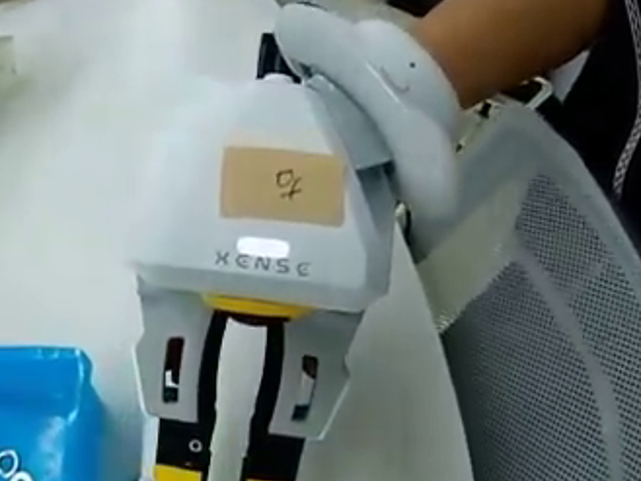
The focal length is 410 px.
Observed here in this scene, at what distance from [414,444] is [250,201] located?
0.726 feet

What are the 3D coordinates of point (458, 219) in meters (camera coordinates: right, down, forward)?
(0.124, -0.023, 0.354)

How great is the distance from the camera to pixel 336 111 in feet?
0.32

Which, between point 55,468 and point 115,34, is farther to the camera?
point 115,34

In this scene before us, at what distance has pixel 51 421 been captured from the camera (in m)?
0.19

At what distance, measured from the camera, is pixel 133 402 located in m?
0.22

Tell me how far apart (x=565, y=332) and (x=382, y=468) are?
0.17 metres

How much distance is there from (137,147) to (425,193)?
1.244 feet

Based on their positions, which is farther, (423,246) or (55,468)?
(423,246)

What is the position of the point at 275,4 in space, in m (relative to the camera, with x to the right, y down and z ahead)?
(-0.072, -0.602, 0.919)

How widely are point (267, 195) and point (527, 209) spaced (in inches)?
11.26

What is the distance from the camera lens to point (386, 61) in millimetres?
88

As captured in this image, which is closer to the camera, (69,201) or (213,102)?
(213,102)

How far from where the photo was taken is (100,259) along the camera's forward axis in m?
0.29

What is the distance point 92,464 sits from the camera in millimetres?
175

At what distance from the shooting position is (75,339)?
237mm

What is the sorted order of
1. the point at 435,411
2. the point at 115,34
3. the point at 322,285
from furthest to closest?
the point at 115,34, the point at 435,411, the point at 322,285

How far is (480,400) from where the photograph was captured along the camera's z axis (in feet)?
1.05

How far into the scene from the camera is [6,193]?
1.061ft

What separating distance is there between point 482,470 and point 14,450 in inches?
13.73

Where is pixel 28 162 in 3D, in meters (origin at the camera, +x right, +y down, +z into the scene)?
(-0.306, -0.102, 0.361)

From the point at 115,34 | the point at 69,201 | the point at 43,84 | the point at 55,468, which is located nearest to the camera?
the point at 55,468

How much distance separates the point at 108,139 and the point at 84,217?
0.426 ft
